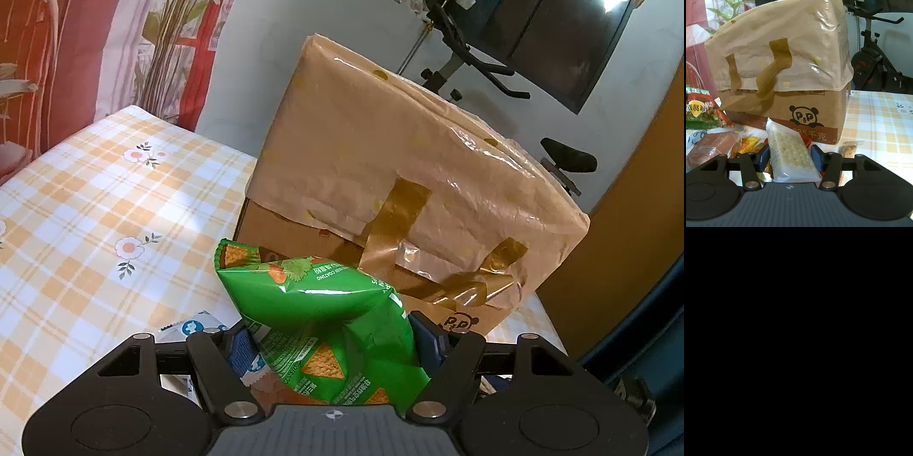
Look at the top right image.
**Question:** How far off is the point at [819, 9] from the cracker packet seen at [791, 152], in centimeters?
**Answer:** Approximately 14.8cm.

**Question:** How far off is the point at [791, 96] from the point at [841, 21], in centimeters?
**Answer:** Approximately 13.3cm.

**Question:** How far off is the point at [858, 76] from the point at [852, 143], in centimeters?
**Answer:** Approximately 127.6cm.

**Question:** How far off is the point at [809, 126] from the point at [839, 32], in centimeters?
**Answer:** Approximately 14.0cm.

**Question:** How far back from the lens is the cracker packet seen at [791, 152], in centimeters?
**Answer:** Approximately 10.8cm.

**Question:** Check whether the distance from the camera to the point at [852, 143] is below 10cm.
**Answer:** No.

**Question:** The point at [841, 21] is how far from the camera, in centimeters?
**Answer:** Approximately 14.1cm.

